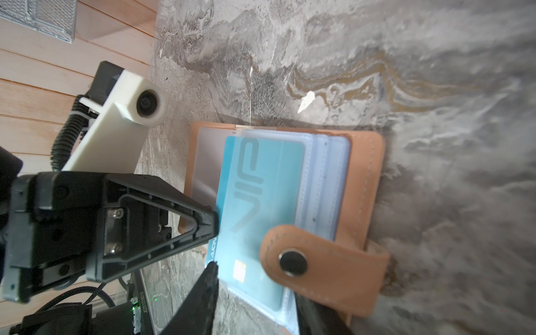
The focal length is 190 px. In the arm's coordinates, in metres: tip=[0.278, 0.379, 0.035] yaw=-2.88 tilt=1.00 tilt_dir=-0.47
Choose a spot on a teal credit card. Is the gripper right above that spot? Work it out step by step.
Teal credit card: at (261, 168)
Spot straight below the gripper: (265, 269)
Error right in the picture ~ -0.001 m
Error up in the picture ~ 0.050 m
Picture right, in the arm's axes = (cos(yaw), sin(yaw)) = (cos(-2.88), sin(-2.88)) = (-0.966, -0.259)
Picture up, in the arm's axes = (-sin(yaw), cos(yaw)) = (0.259, -0.966)
Move = error right * picture right + error up * picture up = -0.001 * (-0.966, -0.259) + 0.050 * (0.259, -0.966) = (0.014, -0.048) m
Target = tip + move = (0.278, 0.379) + (0.014, -0.048) = (0.292, 0.331) m
Distance to move = sqrt(0.014**2 + (-0.048)**2) = 0.050 m
Lined up (within 0.02 m)? 0.050 >= 0.02, so no
